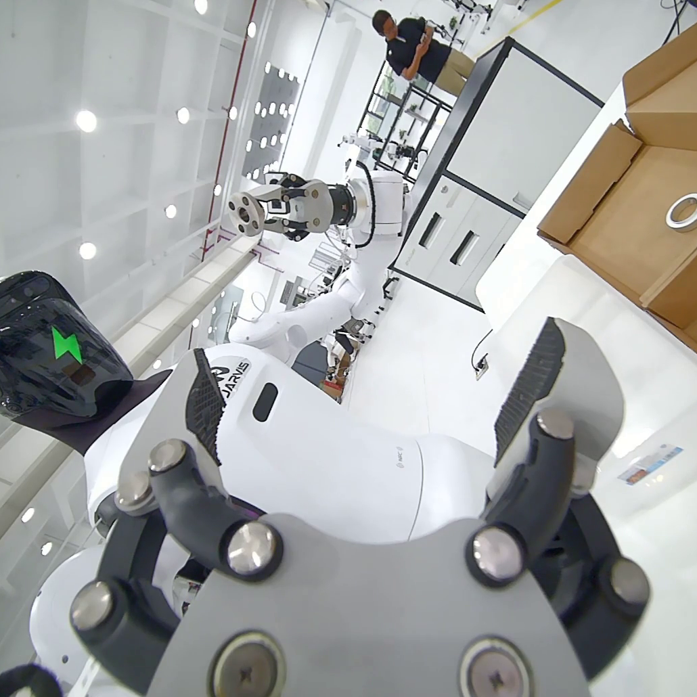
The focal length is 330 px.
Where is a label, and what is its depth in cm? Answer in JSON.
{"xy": [648, 463], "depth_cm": 33.9}
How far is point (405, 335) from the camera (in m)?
4.154
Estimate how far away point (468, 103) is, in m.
0.915
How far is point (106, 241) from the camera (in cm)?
475.6
